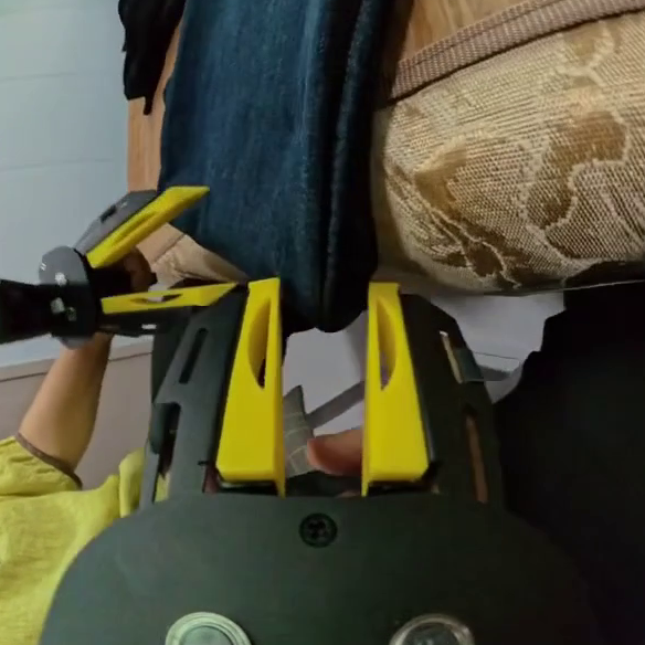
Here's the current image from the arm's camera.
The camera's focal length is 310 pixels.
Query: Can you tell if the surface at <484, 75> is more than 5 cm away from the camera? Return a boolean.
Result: True
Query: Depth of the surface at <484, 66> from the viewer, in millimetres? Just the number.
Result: 95
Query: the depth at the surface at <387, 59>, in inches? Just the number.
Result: 5.1
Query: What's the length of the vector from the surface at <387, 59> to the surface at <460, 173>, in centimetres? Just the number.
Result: 7.9
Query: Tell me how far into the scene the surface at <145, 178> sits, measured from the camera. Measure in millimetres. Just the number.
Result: 761
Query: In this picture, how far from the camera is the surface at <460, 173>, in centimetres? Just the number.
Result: 13.1
